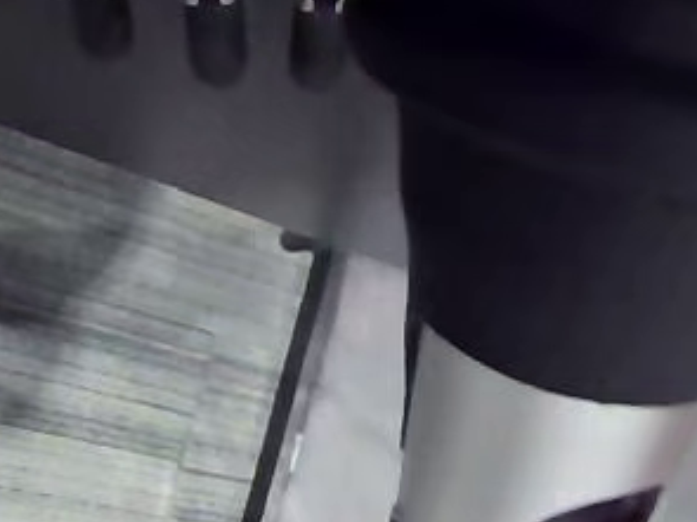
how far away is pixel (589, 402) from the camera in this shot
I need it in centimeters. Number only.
7.1
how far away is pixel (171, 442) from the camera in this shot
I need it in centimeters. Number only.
70.7
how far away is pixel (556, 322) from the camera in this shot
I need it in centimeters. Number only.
6.7
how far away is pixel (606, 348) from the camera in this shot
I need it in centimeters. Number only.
6.7
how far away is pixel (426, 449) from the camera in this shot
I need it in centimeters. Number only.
8.5
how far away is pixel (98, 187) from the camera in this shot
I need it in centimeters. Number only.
65.8
